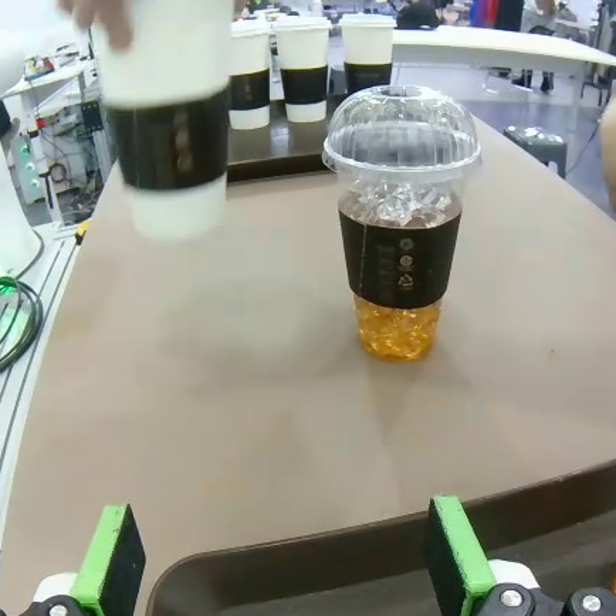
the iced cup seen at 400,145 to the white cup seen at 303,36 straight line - 55.5 cm.
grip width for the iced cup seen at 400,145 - 7.2 cm.
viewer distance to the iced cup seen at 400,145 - 25.4 cm.
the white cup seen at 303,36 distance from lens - 66.6 cm.
